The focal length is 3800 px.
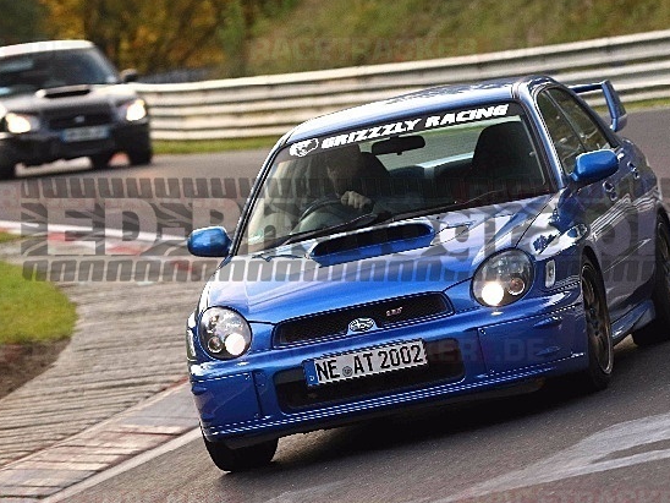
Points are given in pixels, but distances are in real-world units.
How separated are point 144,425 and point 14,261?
1389 centimetres

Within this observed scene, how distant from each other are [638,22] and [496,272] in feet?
147

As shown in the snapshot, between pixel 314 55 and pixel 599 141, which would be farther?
pixel 314 55

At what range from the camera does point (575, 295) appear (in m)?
15.6

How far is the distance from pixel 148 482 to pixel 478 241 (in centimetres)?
188

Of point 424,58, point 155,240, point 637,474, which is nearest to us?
point 637,474

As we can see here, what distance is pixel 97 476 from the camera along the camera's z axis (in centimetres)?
1743

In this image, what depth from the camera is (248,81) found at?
190 feet

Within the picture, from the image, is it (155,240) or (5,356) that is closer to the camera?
(5,356)

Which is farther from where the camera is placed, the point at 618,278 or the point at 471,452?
the point at 618,278

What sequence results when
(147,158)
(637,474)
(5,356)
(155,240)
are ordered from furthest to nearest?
(147,158) → (155,240) → (5,356) → (637,474)

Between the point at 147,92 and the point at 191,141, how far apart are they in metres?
1.78

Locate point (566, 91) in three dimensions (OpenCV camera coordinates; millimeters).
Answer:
(1220, -843, 19964)

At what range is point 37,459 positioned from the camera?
18.4 metres

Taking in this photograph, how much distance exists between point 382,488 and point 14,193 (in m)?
31.3

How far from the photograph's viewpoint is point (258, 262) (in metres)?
17.0

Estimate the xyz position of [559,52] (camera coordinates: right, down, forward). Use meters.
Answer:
(3.08, -2.74, 52.07)

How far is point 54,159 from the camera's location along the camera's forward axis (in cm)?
4865

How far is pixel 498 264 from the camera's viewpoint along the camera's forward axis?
1554 cm

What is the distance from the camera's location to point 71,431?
19481 millimetres

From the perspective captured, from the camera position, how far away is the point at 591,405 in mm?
15662

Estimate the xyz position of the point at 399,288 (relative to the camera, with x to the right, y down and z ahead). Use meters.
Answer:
(0.26, 0.15, 15.49)

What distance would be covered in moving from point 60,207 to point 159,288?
12.1m
